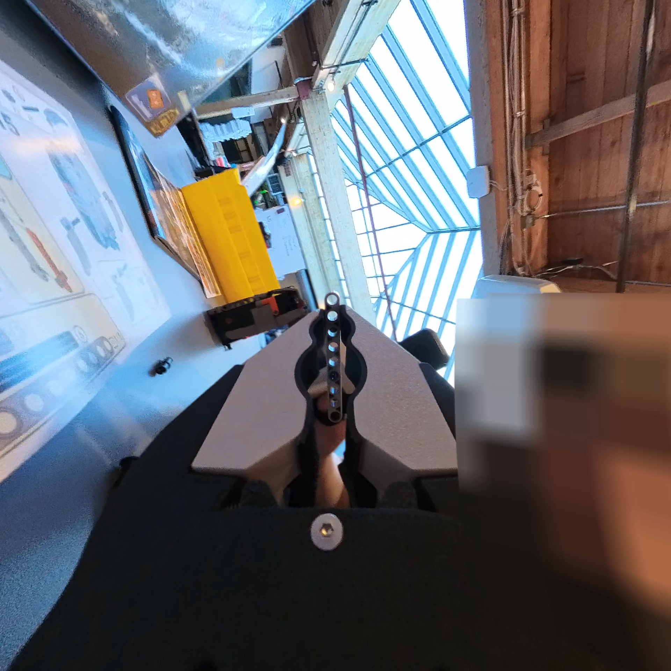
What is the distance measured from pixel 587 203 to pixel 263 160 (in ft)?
8.651

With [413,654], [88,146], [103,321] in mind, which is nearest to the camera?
[413,654]

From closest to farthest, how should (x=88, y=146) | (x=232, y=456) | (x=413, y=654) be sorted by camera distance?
(x=413, y=654), (x=232, y=456), (x=88, y=146)

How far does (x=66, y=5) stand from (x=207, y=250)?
1.309ft

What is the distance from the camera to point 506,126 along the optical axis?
2.264 meters

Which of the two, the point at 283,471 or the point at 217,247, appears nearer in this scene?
the point at 283,471

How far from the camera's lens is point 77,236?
12.4 cm

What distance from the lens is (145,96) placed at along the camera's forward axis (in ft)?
0.691

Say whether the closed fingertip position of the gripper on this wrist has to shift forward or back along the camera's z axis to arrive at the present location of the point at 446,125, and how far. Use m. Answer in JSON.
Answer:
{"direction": "forward", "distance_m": 4.613}

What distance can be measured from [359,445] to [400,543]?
24mm

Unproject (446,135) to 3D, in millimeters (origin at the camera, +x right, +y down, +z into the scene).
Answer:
(1915, -3447, 4858)

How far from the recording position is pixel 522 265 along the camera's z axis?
2713mm

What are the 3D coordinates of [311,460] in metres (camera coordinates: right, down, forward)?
(-0.007, 0.035, 0.078)

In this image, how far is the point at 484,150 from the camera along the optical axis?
238.1cm

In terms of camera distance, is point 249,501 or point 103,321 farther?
point 103,321

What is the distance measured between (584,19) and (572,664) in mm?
3398

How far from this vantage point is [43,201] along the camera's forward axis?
11.0 cm

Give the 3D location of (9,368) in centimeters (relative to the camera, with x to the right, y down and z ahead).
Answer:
(-7.5, 0.8, 6.4)

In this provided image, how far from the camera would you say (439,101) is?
4.655 metres

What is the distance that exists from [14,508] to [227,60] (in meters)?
0.337

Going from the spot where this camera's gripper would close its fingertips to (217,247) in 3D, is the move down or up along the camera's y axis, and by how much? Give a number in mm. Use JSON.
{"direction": "up", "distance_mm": 143}

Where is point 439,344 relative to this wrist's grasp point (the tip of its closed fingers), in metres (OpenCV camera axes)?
(0.104, 0.023, 0.127)

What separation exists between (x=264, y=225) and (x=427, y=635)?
99.95 inches

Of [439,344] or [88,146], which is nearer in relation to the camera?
[88,146]

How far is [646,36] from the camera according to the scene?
55.71 inches

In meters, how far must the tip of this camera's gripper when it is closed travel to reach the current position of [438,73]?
6.144

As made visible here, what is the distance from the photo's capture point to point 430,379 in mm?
89
